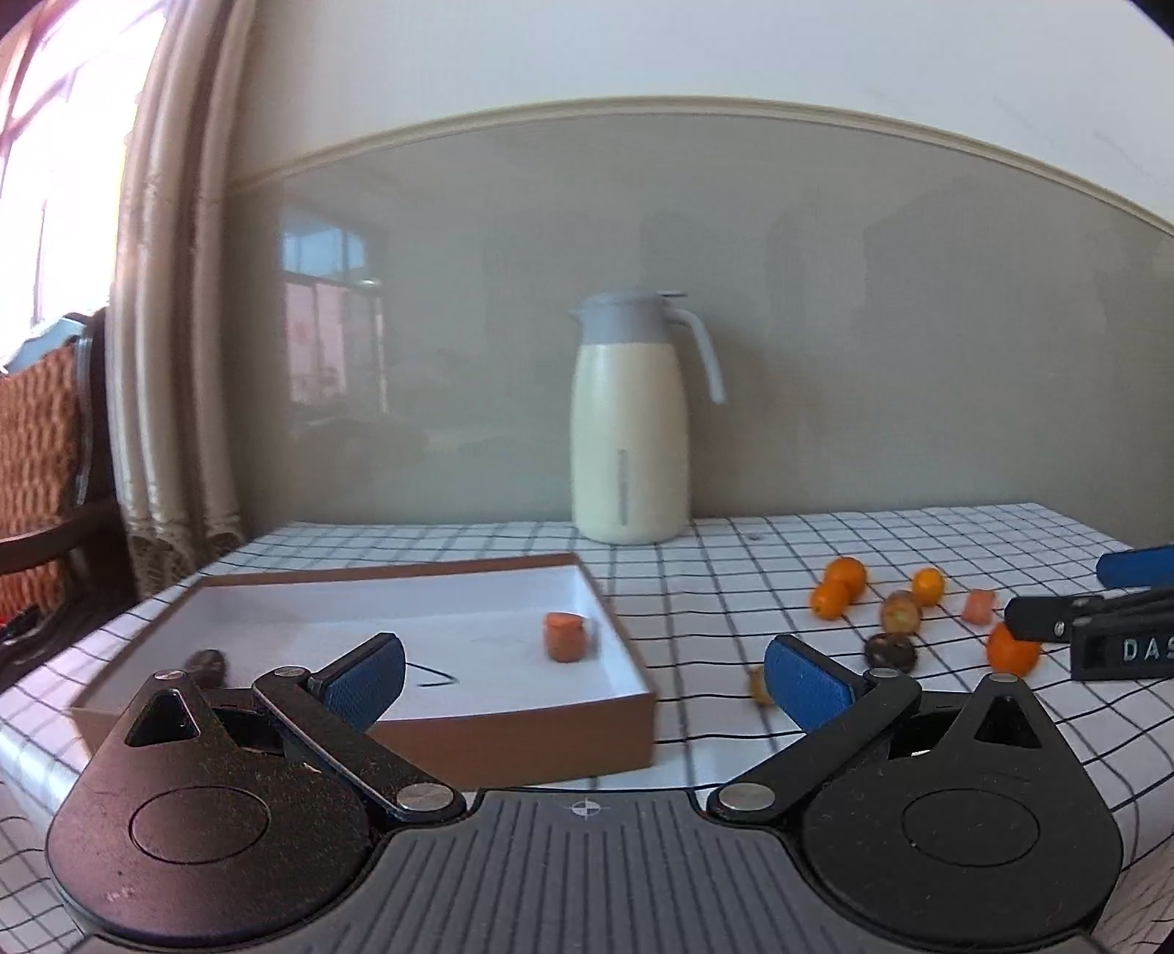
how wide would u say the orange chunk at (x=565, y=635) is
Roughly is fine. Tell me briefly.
The orange chunk at (x=565, y=635) is roughly 3 cm across.
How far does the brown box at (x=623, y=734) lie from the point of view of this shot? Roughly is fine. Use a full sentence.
The brown box at (x=623, y=734) has a depth from the camera of 25 cm.
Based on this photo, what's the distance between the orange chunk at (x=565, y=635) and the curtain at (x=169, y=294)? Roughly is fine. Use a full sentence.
The direct distance between the orange chunk at (x=565, y=635) and the curtain at (x=169, y=294) works out to 73 cm.
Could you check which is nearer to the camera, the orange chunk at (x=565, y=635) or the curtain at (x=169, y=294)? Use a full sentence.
Of the two, the orange chunk at (x=565, y=635) and the curtain at (x=169, y=294), the one nearest the camera is the orange chunk.
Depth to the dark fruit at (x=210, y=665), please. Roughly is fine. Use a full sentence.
The dark fruit at (x=210, y=665) appears at a camera distance of 29 cm.
